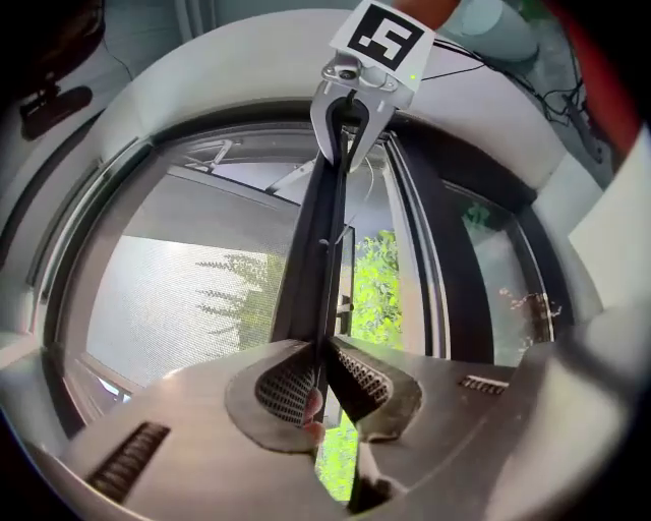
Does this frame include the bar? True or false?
true
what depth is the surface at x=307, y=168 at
~0.400m
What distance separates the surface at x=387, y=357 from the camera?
~0.066m
